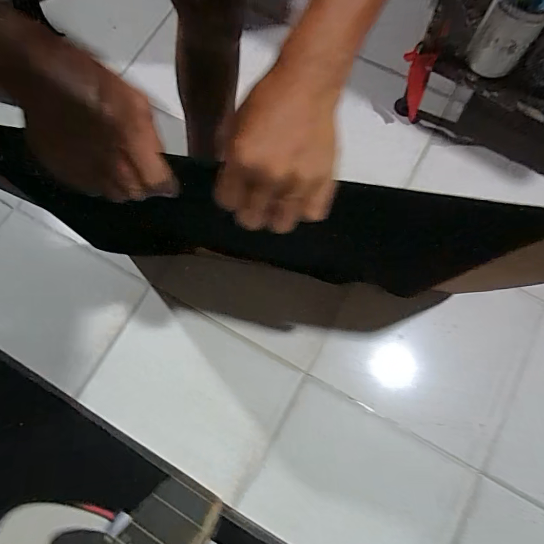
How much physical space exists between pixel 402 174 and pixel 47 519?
96.4 centimetres

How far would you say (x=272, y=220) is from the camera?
0.278 meters

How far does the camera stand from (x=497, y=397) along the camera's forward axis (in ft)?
2.568

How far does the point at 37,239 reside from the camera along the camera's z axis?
0.929 metres

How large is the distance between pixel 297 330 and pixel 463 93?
2.464 feet

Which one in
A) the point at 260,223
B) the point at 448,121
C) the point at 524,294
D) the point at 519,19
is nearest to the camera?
the point at 260,223

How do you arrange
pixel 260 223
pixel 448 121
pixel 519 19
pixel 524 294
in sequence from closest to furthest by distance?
pixel 260 223
pixel 519 19
pixel 524 294
pixel 448 121

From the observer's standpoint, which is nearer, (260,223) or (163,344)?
(260,223)

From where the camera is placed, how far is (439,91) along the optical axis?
1.015 metres

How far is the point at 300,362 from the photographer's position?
80.9 centimetres

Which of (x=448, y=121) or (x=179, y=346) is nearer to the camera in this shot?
(x=179, y=346)

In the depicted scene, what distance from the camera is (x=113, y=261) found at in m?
0.892

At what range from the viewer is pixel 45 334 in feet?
2.831

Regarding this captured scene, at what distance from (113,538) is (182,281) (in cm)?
52.7

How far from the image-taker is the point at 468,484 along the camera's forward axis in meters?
0.744

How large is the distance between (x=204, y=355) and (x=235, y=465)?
0.238m

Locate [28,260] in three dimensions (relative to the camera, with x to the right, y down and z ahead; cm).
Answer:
(-57.7, -2.5, 91.7)

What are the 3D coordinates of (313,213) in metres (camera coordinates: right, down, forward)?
(0.030, -0.042, 0.273)

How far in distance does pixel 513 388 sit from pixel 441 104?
73.4 cm

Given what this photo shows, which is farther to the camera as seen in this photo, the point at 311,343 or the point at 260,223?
the point at 311,343

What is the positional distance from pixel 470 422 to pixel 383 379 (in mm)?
189

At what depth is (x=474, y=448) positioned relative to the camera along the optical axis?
2.479 ft

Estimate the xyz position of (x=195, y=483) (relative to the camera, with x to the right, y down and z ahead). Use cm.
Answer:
(-15.2, 42.4, 75.3)
